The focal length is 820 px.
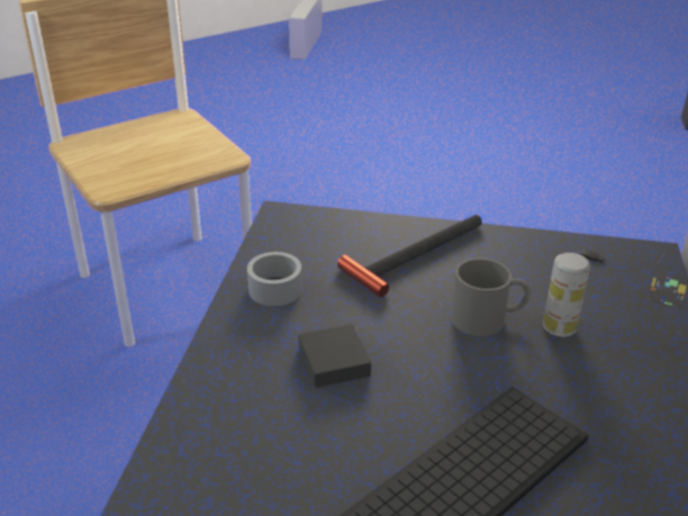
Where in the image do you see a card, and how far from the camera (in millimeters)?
(668, 290), 1432 millimeters

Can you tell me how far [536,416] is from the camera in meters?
1.163

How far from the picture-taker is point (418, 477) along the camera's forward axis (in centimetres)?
106.9

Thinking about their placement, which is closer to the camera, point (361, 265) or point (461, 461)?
point (461, 461)

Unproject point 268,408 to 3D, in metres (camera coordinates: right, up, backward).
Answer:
(-0.110, -0.219, -1.187)

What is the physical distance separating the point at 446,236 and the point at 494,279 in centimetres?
19.9

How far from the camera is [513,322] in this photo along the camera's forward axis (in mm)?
1357

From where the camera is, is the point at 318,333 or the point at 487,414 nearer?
the point at 487,414

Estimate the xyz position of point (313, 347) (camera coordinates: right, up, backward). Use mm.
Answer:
(-48, -138, -1254)

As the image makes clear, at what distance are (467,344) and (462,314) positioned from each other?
0.160 ft

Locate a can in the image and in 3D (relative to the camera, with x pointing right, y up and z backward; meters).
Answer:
[566, 295], at (0.344, -0.057, -1.275)

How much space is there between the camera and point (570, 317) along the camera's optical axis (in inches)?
51.16

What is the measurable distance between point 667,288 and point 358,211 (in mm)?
588

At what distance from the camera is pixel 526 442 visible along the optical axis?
112.0 centimetres

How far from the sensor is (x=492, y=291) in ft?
4.186

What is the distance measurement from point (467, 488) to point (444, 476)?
32mm

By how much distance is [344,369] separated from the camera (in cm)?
121.9

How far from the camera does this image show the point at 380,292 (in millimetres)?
1398

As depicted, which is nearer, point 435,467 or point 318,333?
point 435,467

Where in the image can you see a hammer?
(403, 256)
